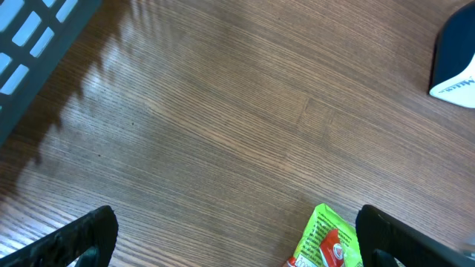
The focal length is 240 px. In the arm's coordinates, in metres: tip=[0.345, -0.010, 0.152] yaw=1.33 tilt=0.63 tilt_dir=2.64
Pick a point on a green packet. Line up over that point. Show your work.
Green packet: pixel (325, 221)
Going straight down, the gripper lands at: (209, 188)
Gap right in the image ≈ 0.124 m
Gap up in the image ≈ -0.034 m
Image right, in the arm's axes = (cos(yaw), sin(yaw)) = (cos(1.33), sin(1.33)) = (0.238, 0.971)
Image up, in the arm's axes = (-sin(yaw), cos(yaw)) = (-0.971, 0.238)
Move = gap right × image right + gap up × image up = 0.124 × (0.238, 0.971) + (-0.034) × (-0.971, 0.238) = (0.063, 0.112) m
Target = tip + move = (0.345, -0.010) + (0.063, 0.112) = (0.408, 0.102) m
Distance to move = √(0.063² + 0.112²) = 0.129 m
Lined up already (within 0.02 m)? 0.129 ≥ 0.02, so no
